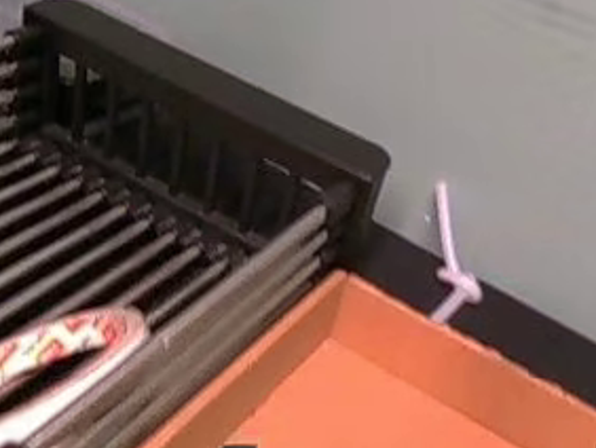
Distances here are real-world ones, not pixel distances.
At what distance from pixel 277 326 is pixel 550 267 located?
0.594ft

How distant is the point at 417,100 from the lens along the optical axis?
46.4cm

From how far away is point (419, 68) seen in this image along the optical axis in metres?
0.456

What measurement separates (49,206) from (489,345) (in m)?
0.238

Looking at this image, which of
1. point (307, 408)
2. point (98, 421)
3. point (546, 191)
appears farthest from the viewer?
point (546, 191)

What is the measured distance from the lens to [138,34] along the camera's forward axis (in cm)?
44.7

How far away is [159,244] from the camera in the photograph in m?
0.426

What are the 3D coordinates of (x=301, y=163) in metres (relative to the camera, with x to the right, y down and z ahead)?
(0.002, -0.028, 0.390)

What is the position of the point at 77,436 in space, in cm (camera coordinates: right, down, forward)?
(-6.7, 6.6, 26.6)

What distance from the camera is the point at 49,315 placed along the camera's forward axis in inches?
14.74

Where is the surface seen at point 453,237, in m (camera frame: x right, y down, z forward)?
(0.092, 0.008, 0.485)

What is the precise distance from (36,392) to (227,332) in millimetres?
85

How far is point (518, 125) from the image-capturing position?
0.434 m

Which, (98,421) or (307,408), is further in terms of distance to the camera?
(307,408)

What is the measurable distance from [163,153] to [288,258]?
152 mm

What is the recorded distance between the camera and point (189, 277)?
427 mm

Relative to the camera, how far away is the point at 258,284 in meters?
0.340

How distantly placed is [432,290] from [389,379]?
0.080 metres

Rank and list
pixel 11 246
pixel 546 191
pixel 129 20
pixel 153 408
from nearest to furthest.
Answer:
pixel 153 408, pixel 11 246, pixel 546 191, pixel 129 20

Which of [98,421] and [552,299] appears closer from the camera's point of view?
[98,421]

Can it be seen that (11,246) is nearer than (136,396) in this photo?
No

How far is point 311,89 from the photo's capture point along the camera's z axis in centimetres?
50.5

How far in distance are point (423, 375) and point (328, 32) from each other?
0.209 m
